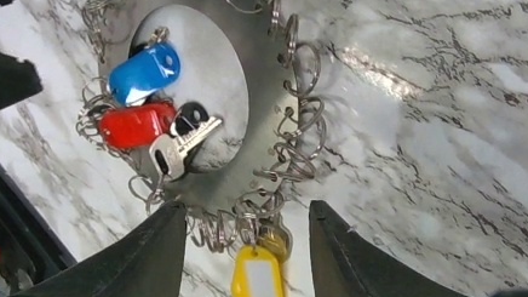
If the yellow tag at (x=257, y=281) tows the silver key at (x=168, y=152) behind it, which way is the pair heading in the image, left or right?
Answer:
Right
From which side should air be blown at the silver key at (x=168, y=152) to move it away from the photo's middle, left or right?
Answer:
Right
After an up-down flip of the picture, where would the blue tag at (x=153, y=69) sit relative to the yellow tag at (x=257, y=281): right or left?
Answer:
Left
